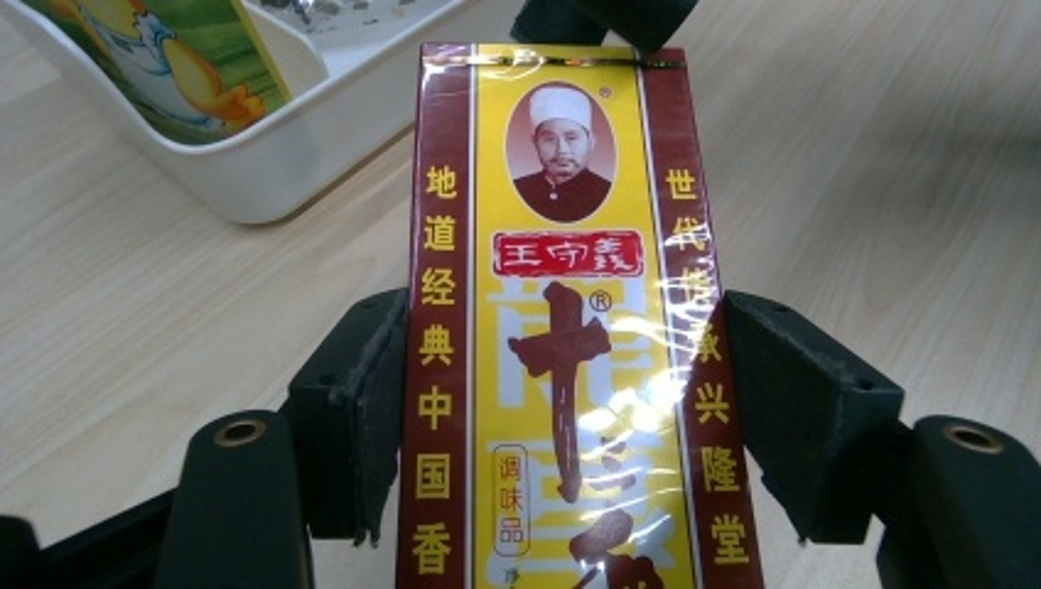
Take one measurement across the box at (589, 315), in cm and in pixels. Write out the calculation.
Real size: about 5.0 cm
Edge pixels: (410, 314), (719, 317)
Size in pixels = sqrt((719 - 410)^2 + (317 - 314)^2) = 309 px
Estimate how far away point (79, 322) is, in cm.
20.1
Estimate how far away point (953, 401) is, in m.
0.18
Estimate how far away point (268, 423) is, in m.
0.06
